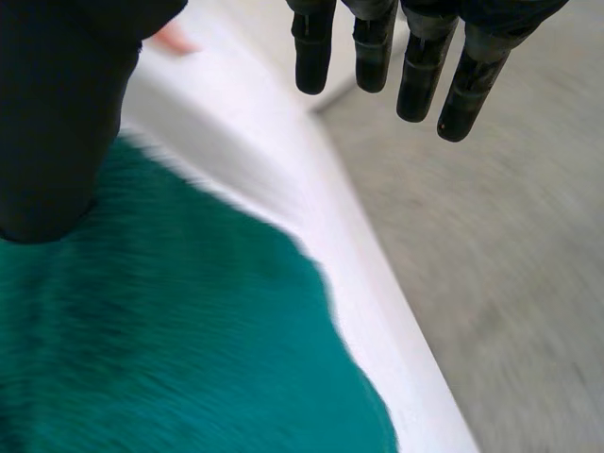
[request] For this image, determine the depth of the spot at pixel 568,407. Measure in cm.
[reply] 49.0 cm
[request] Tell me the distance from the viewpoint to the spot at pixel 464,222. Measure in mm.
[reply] 643 mm
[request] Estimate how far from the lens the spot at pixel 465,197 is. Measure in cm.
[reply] 65.5 cm
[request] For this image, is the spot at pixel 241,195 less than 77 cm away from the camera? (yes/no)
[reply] yes
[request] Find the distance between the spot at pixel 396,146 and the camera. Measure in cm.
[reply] 76.7 cm
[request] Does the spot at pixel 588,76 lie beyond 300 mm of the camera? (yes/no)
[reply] yes
